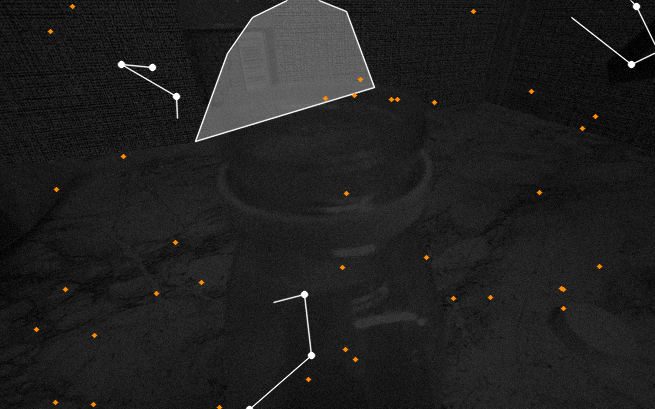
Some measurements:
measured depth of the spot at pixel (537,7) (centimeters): 60.4
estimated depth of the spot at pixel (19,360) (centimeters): 17.6
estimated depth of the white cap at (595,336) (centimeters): 16.5
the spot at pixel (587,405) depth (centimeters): 14.4
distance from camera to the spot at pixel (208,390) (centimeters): 15.7
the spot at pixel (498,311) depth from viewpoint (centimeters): 19.6
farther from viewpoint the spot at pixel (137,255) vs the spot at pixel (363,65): spot at pixel (363,65)
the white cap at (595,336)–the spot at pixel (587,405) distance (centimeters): 4.1
